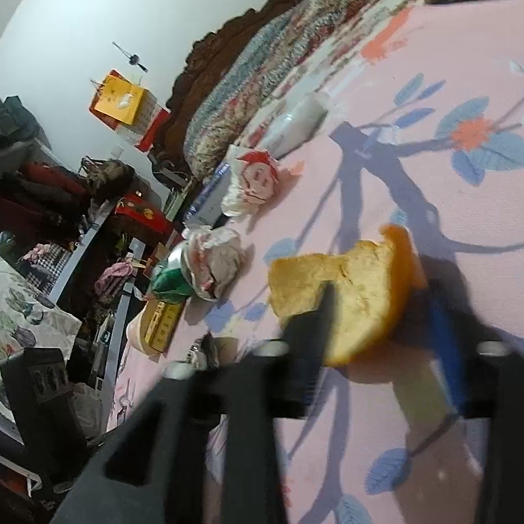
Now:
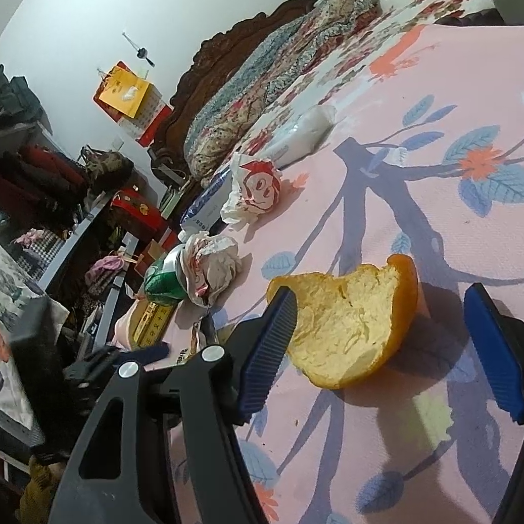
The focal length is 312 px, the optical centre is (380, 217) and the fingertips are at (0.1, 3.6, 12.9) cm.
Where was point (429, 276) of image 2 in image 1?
[427, 248]
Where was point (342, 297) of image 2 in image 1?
[343, 275]
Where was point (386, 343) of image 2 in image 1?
[386, 318]
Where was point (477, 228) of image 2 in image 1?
[472, 198]
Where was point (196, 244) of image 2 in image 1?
[198, 239]
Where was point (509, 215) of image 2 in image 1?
[502, 182]
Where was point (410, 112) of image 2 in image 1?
[401, 92]
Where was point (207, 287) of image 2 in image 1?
[212, 280]
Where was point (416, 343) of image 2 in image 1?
[415, 315]
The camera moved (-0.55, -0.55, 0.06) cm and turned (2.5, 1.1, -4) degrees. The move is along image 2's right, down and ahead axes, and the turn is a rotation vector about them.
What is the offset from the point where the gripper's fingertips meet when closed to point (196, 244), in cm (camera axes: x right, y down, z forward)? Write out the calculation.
Match in image 1: (198, 239)
Lens distortion: too large to triangulate
Depth by eye: about 25.1 cm
Right of the camera: about -17.0 cm
Down from the camera: about 2.5 cm
From the fingertips = (right, down, depth) - fingertips = (-17.0, 2.5, 25.1) - (0.1, 3.6, 12.9) = (-17.1, -1.1, 12.2) cm
Is that point where the fingertips would close? no
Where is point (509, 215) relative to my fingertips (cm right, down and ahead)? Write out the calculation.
Match in image 1: (502, 182)
Lens distortion: small
With the camera's turn undone = (502, 182) rotated by (-2.5, -1.1, 4) degrees = (496, 204)
Shift in x = 496 - 509 = -13 px
Pixels from centre = 496 - 380 = 116 px
Depth = (focal length * move right - pixels from centre * move ahead) / shift = (312 * (-0.55) - 116 * 0.06) / (-13) = (-171.6 - 6.96) / (-13) = -178.56 / (-13) = 13.7 cm
Right of the camera: about 6.1 cm
Down from the camera: about -0.1 cm
From the fingertips = (right, down, depth) - fingertips = (6.1, -0.1, 13.7) - (0.1, 3.6, 12.9) = (6.0, -3.7, 0.8) cm
Is that point where the fingertips would close? no
